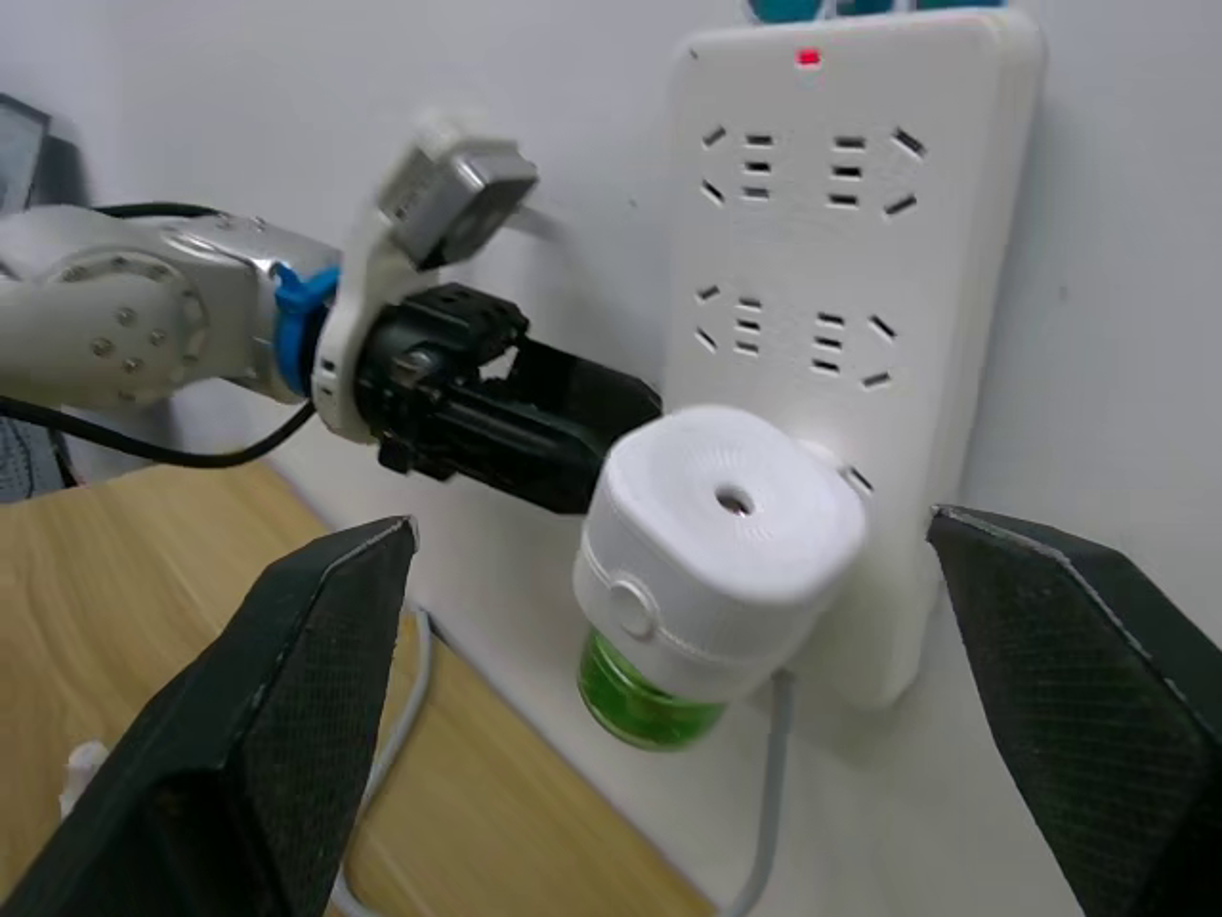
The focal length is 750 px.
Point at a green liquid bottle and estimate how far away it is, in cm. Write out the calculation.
Pixel: (646, 717)
Endpoints: (580, 669), (697, 736)
Span in pixels = √((697 - 580)² + (736 - 669)²) = 135 px
Real span ≈ 3.5 cm
Depth = focal length × real span / span in pixels = 750 × 3.5 / 135 = 19.4 cm
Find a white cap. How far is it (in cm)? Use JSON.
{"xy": [722, 535], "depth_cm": 15.4}
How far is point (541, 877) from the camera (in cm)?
34.9
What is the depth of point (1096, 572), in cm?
7.4
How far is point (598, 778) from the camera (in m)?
0.38
